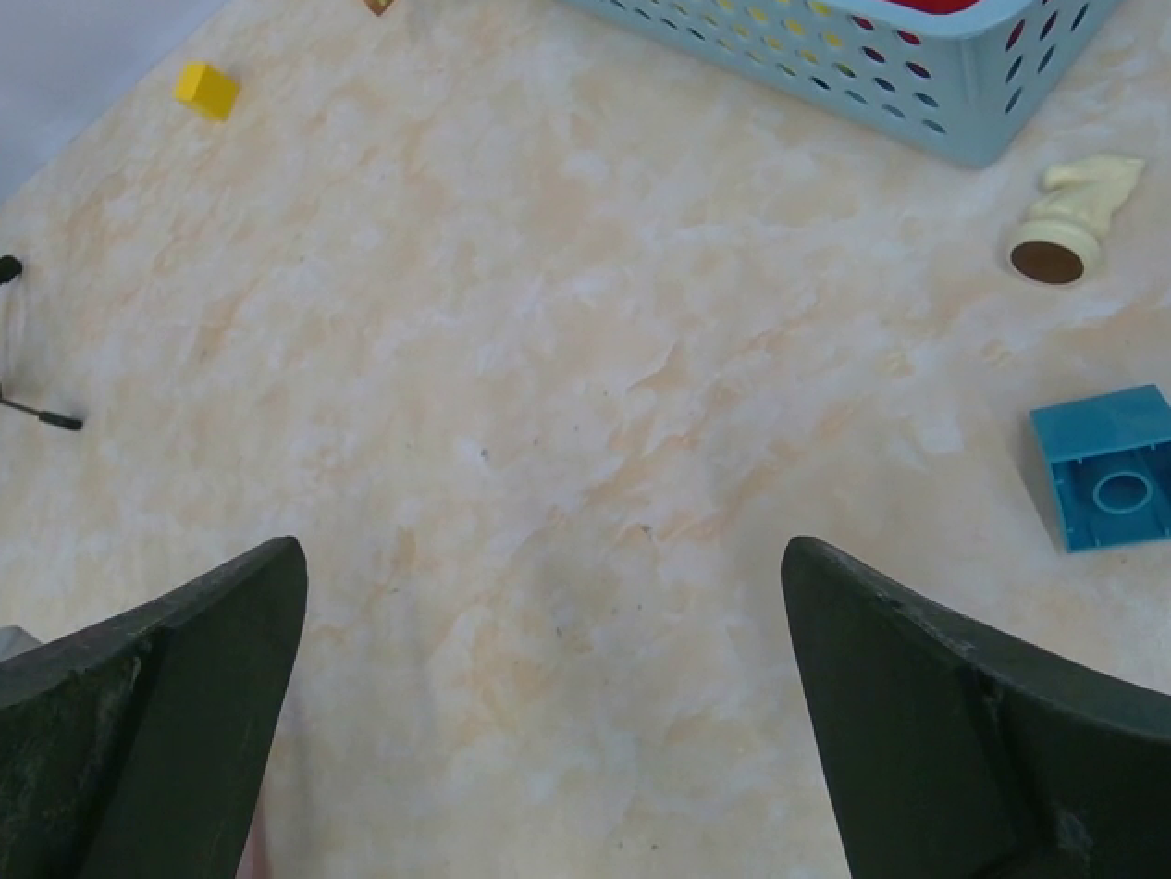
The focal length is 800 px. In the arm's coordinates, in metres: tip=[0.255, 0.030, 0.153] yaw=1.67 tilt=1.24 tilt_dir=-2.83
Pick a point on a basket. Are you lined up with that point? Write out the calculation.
Basket: at (890, 65)
Going straight down, the gripper lands at: (775, 615)
Offset right in the picture: about 0.064 m
Offset up in the picture: about 0.150 m
Picture right, in the arm's axes = (cos(yaw), sin(yaw)) = (cos(1.67), sin(1.67)) = (-0.099, 0.995)
Picture up, in the arm's axes = (-sin(yaw), cos(yaw)) = (-0.995, -0.099)
Move = offset right * picture right + offset up * picture up = 0.064 * (-0.099, 0.995) + 0.150 * (-0.995, -0.099) = (-0.156, 0.049) m
Goal = tip + move = (0.255, 0.030) + (-0.156, 0.049) = (0.099, 0.079) m
Distance to move = sqrt((-0.156)^2 + 0.049^2) = 0.164 m
Lined up (within 0.02 m)? 0.164 >= 0.02, so no
